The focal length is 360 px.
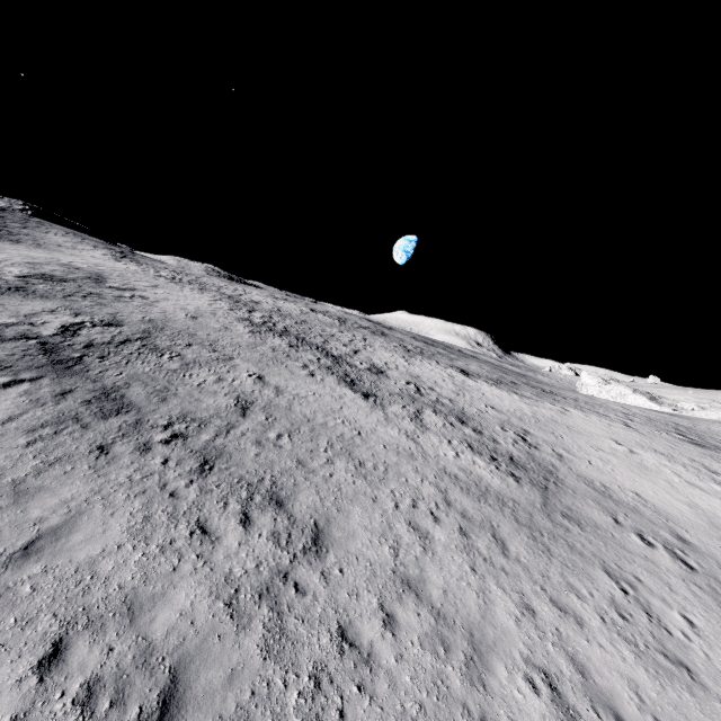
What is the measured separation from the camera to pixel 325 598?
7.77 metres

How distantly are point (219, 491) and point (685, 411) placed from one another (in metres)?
70.1

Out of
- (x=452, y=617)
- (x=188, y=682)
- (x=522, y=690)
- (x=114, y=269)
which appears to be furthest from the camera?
(x=114, y=269)

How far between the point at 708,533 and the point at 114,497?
2112 cm

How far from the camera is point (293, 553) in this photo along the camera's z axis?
28.5 feet

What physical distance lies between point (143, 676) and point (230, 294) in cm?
5007

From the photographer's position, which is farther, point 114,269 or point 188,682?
point 114,269

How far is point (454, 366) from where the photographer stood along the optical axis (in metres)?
42.9

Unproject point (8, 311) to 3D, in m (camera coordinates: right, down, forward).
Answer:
(-17.30, -2.41, 17.72)

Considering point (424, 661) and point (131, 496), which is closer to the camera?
point (424, 661)

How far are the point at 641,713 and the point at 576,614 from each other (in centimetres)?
207

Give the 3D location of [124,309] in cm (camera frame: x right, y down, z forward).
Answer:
(-1601, -348, 2445)

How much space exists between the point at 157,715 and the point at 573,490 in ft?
52.7

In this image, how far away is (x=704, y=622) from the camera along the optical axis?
9.88 metres

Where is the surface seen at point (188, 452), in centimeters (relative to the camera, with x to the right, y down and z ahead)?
(-535, 286, 1123)

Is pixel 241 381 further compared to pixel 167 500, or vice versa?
pixel 241 381

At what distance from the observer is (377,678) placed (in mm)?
6547

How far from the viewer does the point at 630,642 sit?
8.72 metres

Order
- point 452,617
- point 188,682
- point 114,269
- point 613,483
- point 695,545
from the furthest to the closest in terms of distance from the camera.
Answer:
point 114,269, point 613,483, point 695,545, point 452,617, point 188,682

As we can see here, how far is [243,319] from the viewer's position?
110 feet

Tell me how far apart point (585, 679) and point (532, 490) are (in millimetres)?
7770

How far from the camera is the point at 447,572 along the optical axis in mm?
9398

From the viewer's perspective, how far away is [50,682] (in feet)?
17.3
